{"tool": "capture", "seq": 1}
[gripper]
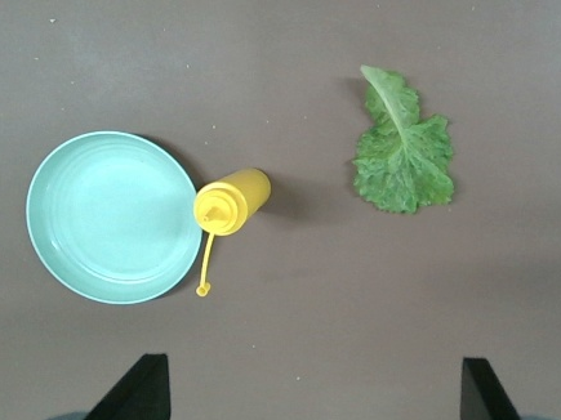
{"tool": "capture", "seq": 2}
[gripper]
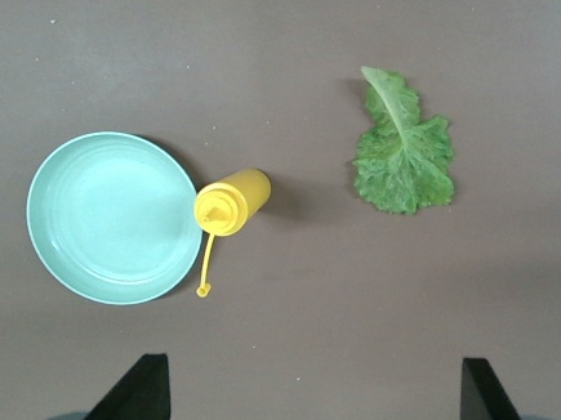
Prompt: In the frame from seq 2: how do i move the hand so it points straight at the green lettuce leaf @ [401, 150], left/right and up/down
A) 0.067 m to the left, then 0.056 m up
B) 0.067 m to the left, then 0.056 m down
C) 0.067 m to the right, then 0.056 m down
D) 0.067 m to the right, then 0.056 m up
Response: D

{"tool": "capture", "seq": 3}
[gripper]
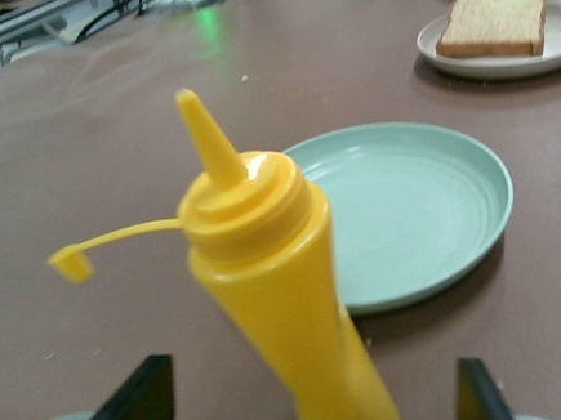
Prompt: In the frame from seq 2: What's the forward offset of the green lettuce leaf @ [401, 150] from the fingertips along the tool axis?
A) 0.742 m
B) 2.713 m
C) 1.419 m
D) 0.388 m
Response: D

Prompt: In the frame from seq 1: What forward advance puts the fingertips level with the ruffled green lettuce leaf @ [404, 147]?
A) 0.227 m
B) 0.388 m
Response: B

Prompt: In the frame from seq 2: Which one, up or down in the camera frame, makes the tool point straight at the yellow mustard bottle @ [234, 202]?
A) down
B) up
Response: B

